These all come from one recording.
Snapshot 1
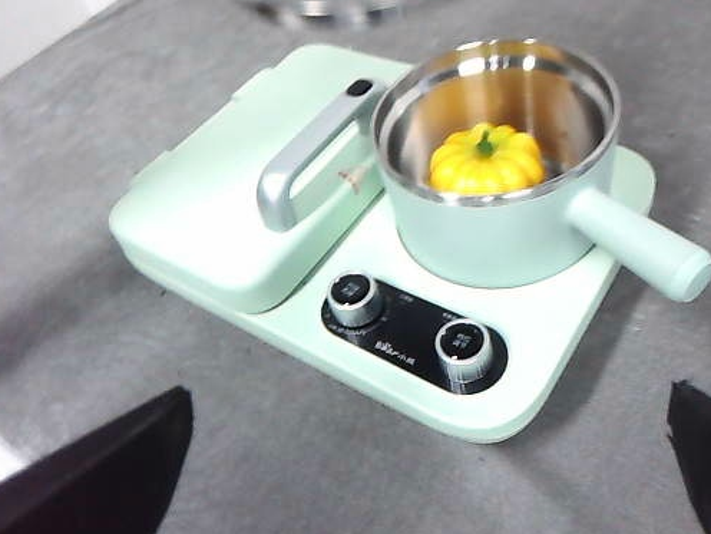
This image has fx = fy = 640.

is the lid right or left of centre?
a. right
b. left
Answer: b. left
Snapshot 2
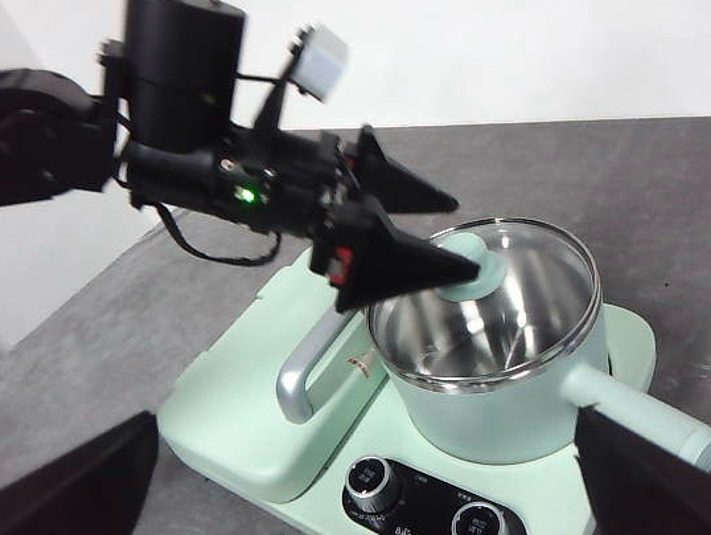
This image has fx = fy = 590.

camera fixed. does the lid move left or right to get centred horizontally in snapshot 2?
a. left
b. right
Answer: a. left
